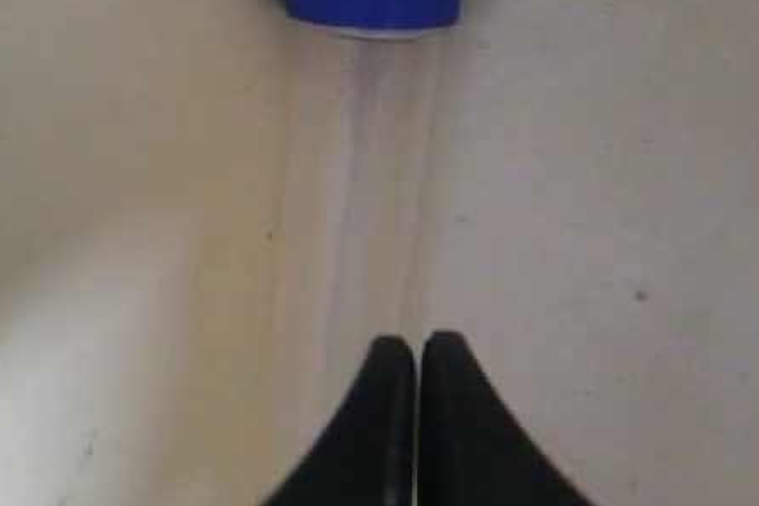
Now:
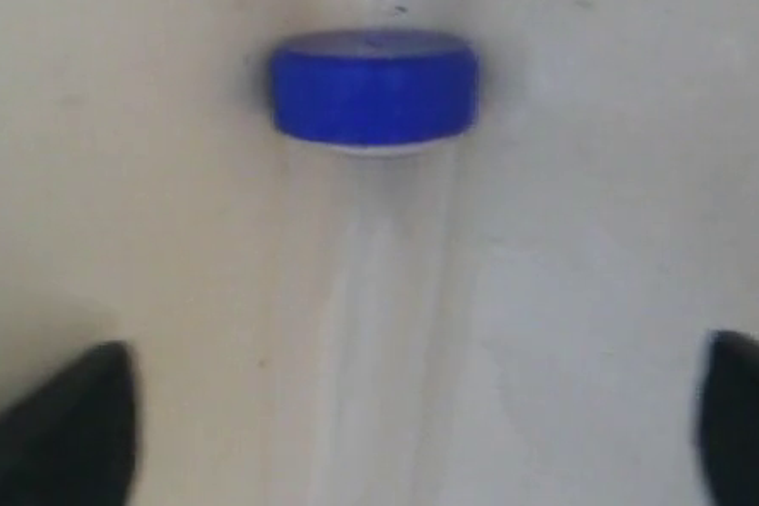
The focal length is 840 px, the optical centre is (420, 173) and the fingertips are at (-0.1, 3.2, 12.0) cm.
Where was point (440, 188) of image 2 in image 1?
[428, 73]
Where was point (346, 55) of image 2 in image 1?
out of view
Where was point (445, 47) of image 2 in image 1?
out of view
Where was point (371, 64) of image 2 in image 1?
out of view
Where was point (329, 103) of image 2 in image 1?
out of view
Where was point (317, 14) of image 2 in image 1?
out of view
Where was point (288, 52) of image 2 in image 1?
out of view
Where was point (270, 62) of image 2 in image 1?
out of view
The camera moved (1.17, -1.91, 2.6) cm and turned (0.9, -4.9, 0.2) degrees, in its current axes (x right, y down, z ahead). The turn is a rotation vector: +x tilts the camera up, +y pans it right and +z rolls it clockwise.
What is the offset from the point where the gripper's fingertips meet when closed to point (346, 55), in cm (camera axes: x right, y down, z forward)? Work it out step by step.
Same point in image 1: out of view, so can't triangulate
Depth by eye ~ 12.5 cm
Right of the camera = (x - centre x) * depth / focal length = (346 - 420) * 12.5 / 840 = -1.1 cm
Down from the camera = (y - centre y) * depth / focal length = (55 - 173) * 12.5 / 840 = -1.8 cm
Offset = (right, down, depth) - fingertips = (-1.1, -1.8, 12.5) - (-0.1, 3.2, 12.0) = (-1.0, -5.0, 0.5) cm
Between the fingers? no
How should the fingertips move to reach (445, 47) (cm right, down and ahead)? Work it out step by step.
Same point in image 1: out of view, so can't triangulate
Depth by eye ~ 13.5 cm
Right of the camera = (x - centre x) * depth / focal length = (445 - 420) * 13.5 / 840 = 0.4 cm
Down from the camera = (y - centre y) * depth / focal length = (47 - 173) * 13.5 / 840 = -2.0 cm
Offset = (right, down, depth) - fingertips = (0.4, -2.0, 13.5) - (-0.1, 3.2, 12.0) = (0.5, -5.2, 1.5) cm
Between the fingers? no
